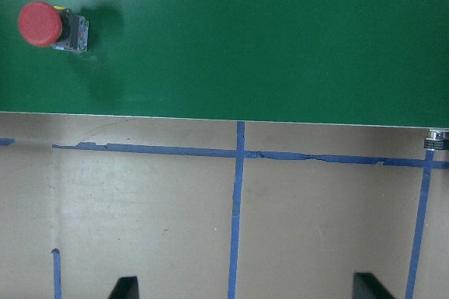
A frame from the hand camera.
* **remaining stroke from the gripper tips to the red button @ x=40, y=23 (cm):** 18.8
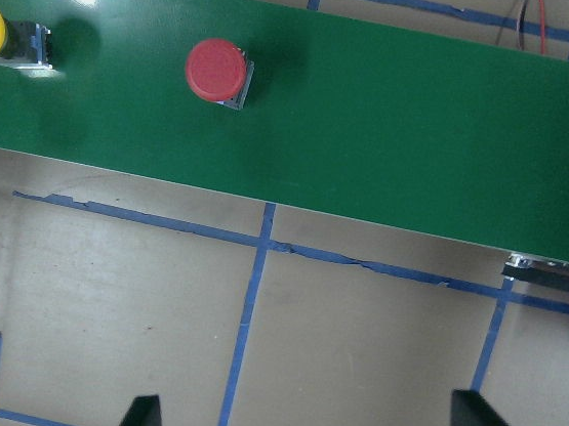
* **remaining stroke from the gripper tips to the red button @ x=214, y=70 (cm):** 16.4
